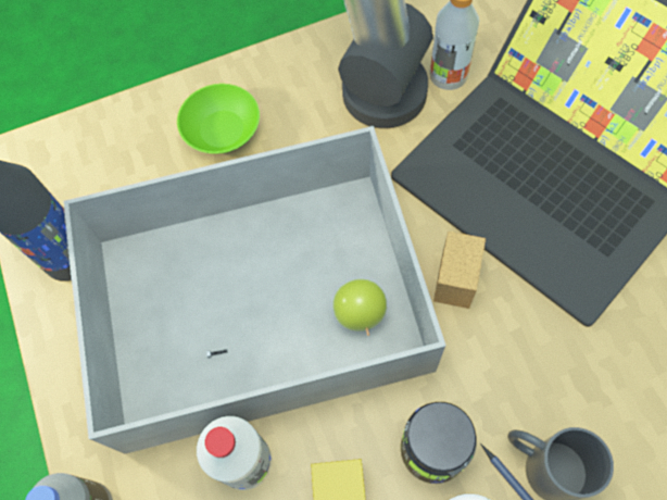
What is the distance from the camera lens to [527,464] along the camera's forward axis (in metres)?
0.814

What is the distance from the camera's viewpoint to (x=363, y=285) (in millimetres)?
855

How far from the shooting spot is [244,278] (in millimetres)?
936

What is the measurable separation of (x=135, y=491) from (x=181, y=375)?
148 millimetres

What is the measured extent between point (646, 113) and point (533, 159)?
0.509 ft

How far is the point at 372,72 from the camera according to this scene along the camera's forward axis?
0.926 meters

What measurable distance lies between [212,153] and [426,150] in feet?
1.029

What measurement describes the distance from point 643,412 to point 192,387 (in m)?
0.559

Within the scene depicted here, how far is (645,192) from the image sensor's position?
950 millimetres

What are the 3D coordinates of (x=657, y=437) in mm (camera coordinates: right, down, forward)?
(390, 226, 830)

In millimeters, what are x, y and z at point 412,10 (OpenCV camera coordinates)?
(106, -324, 936)

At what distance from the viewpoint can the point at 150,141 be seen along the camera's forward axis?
103.6 cm

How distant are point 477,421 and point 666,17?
55.5cm

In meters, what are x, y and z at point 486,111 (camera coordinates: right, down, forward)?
(0.224, -0.203, 1.015)

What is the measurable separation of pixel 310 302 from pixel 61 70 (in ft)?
4.357

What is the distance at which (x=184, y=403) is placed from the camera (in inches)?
34.27

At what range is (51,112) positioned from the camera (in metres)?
1.833

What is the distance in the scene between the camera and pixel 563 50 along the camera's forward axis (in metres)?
0.959
